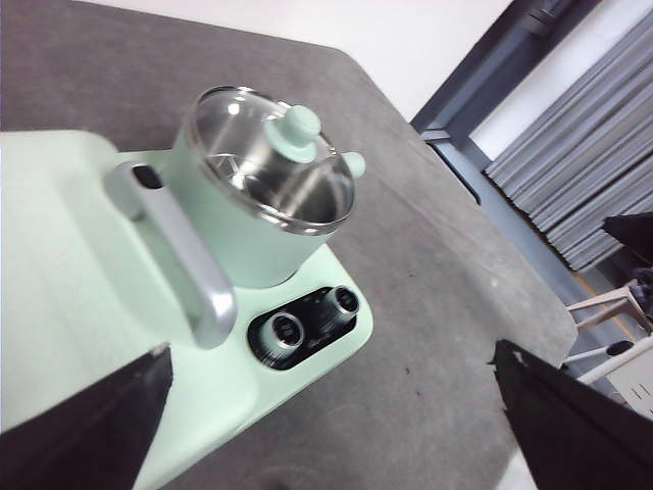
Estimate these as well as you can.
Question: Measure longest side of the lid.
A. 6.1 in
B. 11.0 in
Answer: A. 6.1 in

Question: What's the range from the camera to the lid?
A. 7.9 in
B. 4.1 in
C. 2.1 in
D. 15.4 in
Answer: D. 15.4 in

